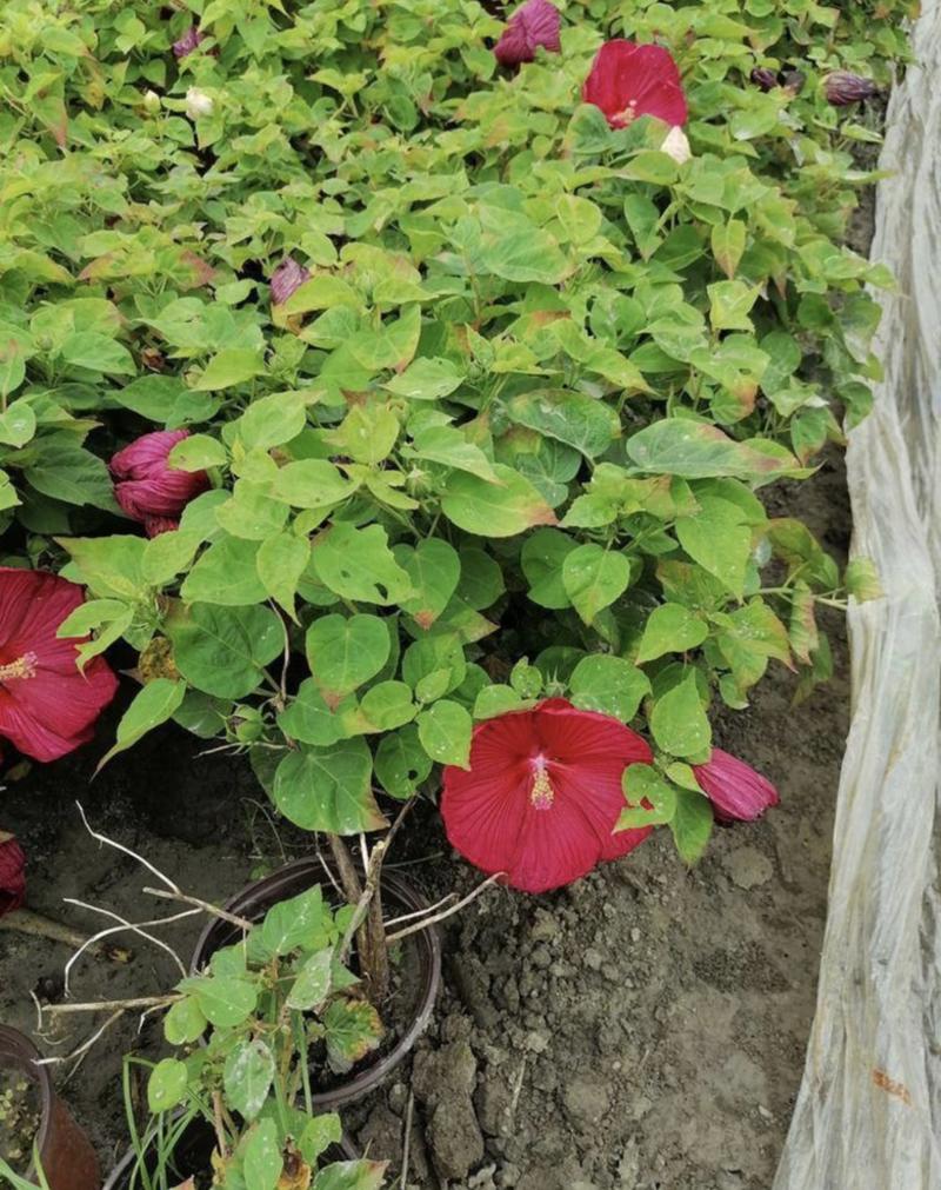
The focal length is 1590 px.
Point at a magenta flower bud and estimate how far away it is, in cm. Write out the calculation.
Location: (153, 477)
Edges: (132, 441), (178, 516)
Size in pixels = sqrt((178 - 132)^2 + (516 - 441)^2) = 88 px
Real size ≈ 8.0 cm
Depth = focal length * real size / size in pixels = 1590 * 8.0 / 88 = 144.5 cm
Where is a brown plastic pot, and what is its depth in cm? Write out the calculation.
Location: (392, 902)
Edges: (266, 878), (413, 1048)
Size in pixels = sqrt((413 - 266)^2 + (1048 - 878)^2) = 225 px
Real size ≈ 22.3 cm
Depth = focal length * real size / size in pixels = 1590 * 22.3 / 225 = 157.6 cm
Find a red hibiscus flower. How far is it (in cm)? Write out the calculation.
Location: (544, 793)
Edges: (460, 851), (634, 732)
Size in pixels = sqrt((634 - 460)^2 + (851 - 732)^2) = 211 px
Real size ≈ 18.7 cm
Depth = focal length * real size / size in pixels = 1590 * 18.7 / 211 = 140.9 cm
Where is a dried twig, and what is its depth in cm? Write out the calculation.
Location: (120, 930)
Edges: (79, 946), (200, 910)
Size in pixels = sqrt((200 - 79)^2 + (946 - 910)^2) = 126 px
Real size ≈ 12.3 cm
Depth = focal length * real size / size in pixels = 1590 * 12.3 / 126 = 155.2 cm
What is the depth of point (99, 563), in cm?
141.7
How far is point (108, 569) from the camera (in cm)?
141.2
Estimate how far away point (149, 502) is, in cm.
145.8
